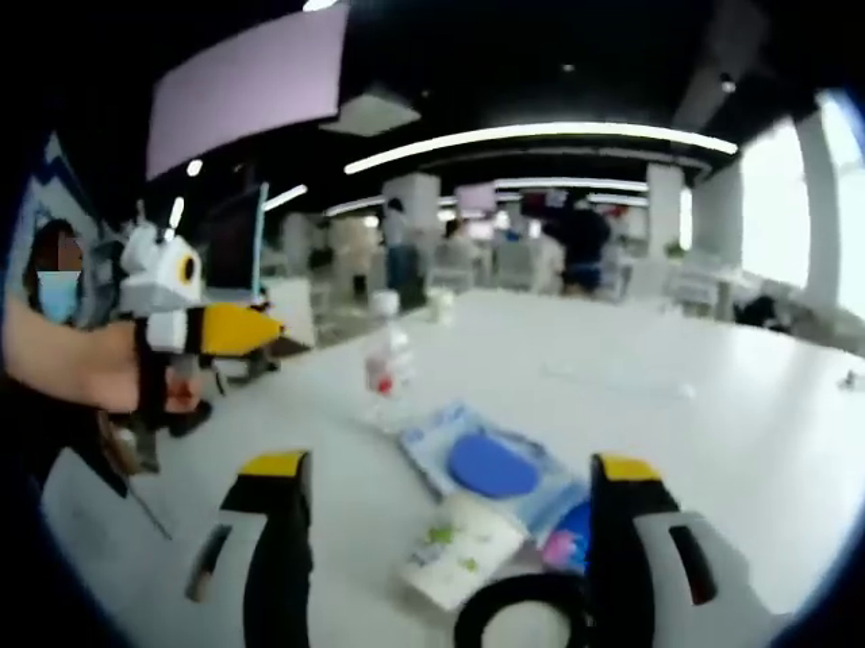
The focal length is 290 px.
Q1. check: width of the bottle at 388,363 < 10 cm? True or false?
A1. True

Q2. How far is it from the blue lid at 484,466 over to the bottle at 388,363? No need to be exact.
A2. 15 cm

